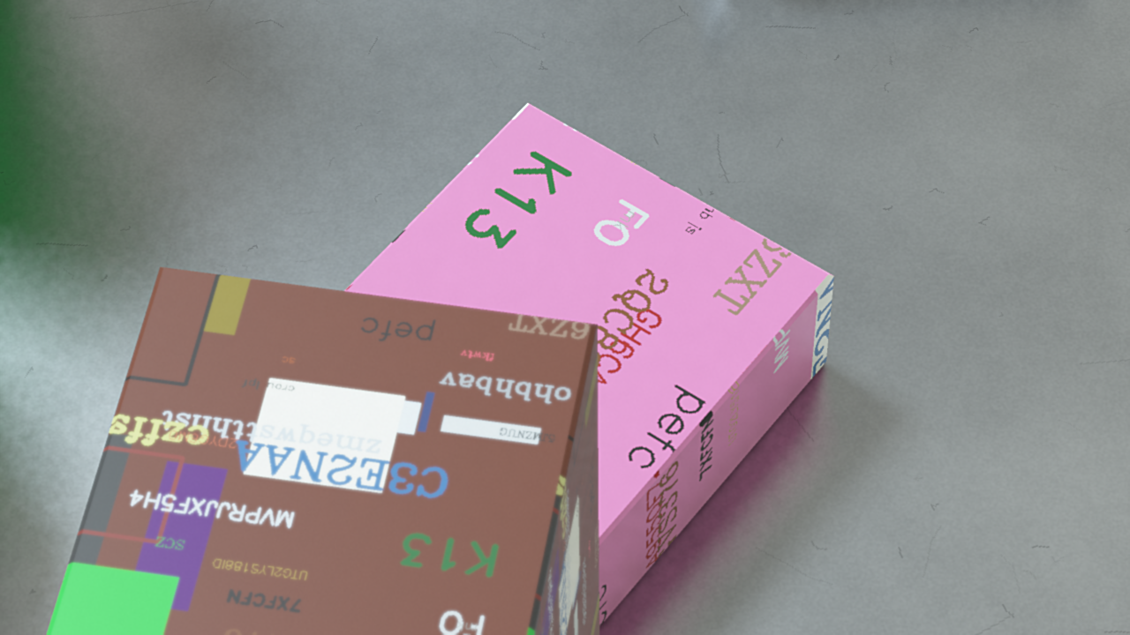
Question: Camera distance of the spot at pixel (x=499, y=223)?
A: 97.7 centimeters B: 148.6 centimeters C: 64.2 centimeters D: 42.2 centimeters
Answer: C

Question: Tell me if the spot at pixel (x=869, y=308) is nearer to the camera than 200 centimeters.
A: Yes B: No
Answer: A

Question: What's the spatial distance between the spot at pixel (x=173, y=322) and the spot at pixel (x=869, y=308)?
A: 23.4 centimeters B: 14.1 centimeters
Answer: A

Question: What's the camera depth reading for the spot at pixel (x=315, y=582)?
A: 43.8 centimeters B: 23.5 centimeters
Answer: A

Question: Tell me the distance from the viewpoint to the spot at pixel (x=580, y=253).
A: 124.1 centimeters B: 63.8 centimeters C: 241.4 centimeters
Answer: B

